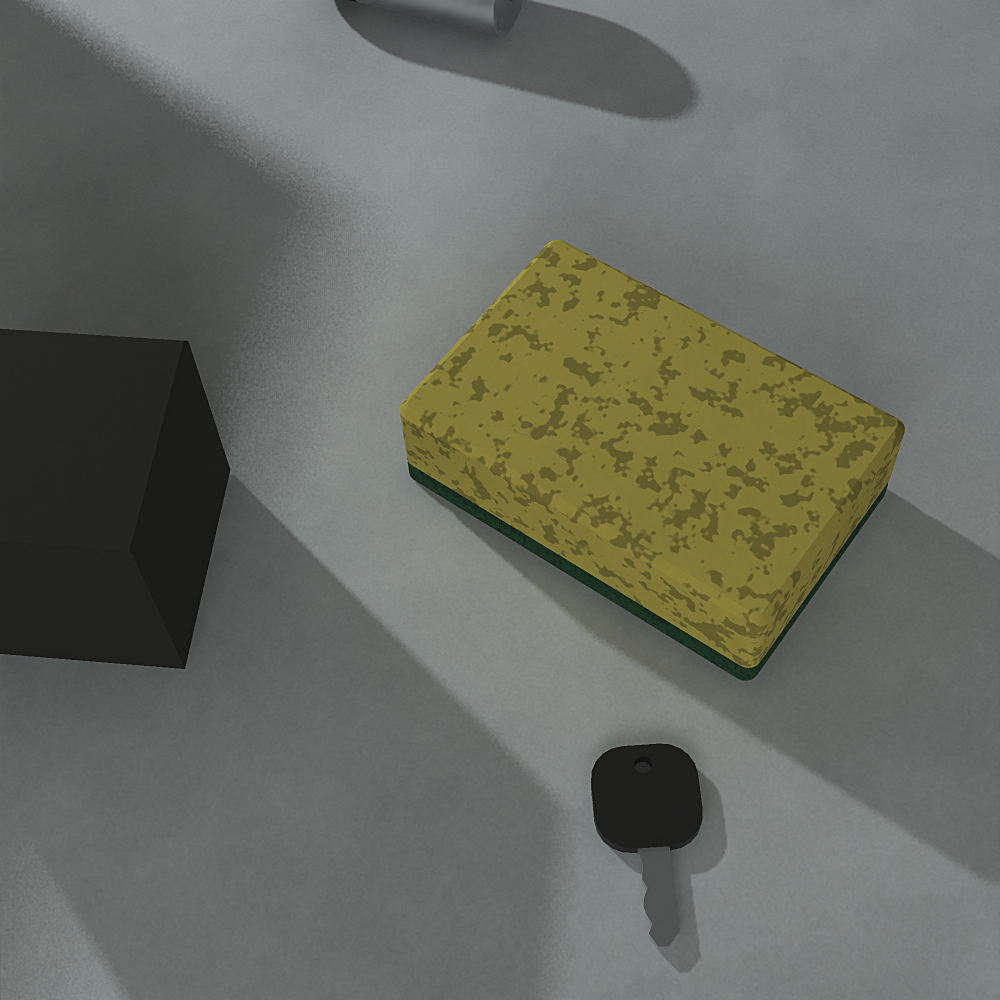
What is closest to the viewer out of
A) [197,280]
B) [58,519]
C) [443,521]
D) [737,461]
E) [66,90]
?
[58,519]

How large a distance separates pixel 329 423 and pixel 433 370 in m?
0.042

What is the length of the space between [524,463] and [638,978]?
0.118m

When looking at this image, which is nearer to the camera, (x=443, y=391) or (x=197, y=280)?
(x=443, y=391)

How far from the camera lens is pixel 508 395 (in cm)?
38.9

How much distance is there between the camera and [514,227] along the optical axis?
45.7 centimetres

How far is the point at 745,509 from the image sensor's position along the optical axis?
0.370 meters

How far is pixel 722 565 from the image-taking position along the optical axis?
0.363m

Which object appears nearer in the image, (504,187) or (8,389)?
(8,389)

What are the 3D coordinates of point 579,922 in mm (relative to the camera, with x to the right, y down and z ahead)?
(17, 92, 353)

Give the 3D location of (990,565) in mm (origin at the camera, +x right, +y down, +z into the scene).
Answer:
(119, 16, 395)

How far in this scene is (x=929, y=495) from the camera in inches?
16.00

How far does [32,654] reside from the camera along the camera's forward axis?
0.389m

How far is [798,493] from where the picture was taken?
1.220 feet

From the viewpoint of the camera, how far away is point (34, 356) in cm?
36.8

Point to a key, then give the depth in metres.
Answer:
(649, 820), 0.361 metres

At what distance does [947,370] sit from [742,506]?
90 millimetres

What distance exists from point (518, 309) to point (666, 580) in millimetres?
82
